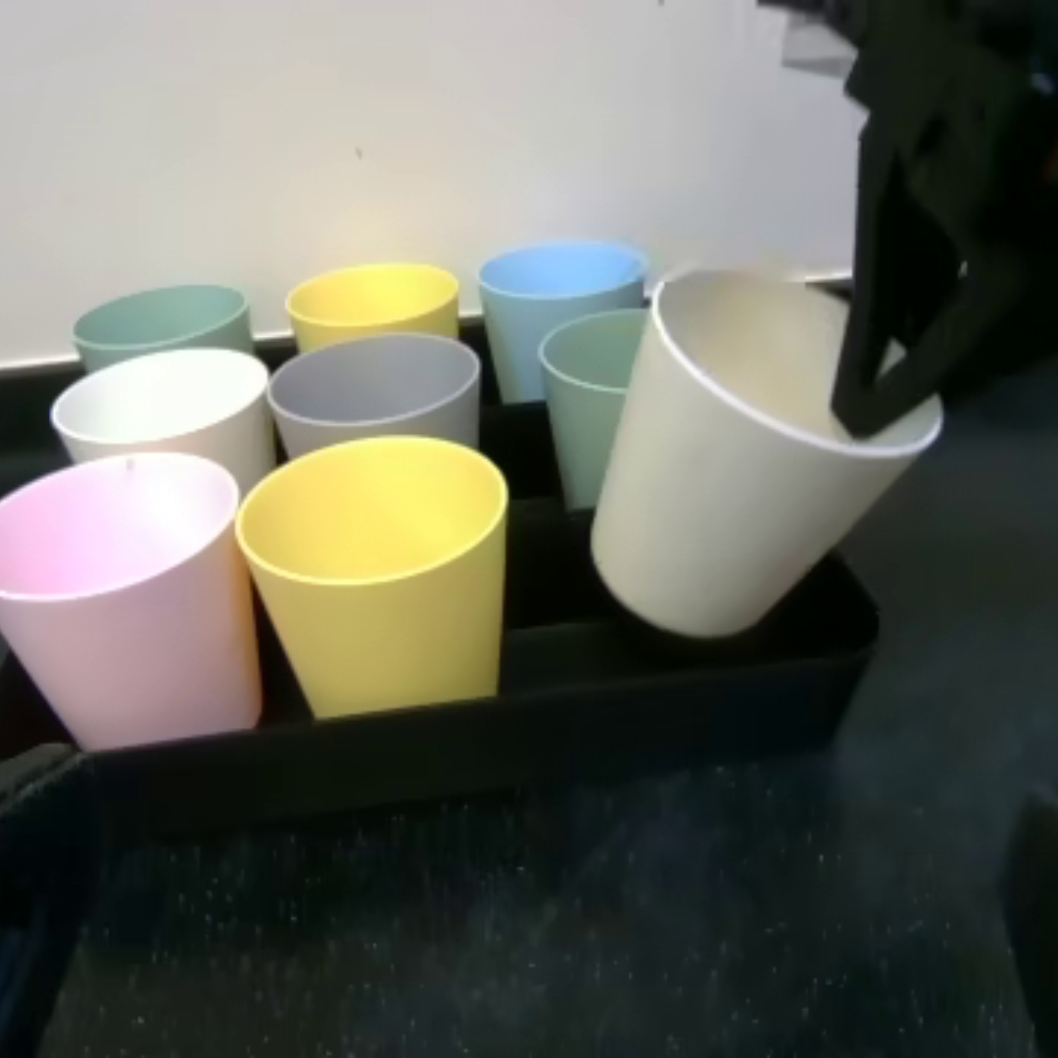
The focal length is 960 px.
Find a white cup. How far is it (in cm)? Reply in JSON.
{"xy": [742, 486], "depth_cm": 23.7}
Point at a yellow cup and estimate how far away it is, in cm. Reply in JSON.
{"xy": [368, 524], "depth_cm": 30.2}
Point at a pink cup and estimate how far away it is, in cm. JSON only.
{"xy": [101, 559], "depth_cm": 29.6}
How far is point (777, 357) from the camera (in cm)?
27.8
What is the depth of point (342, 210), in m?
0.457
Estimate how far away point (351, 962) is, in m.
0.247
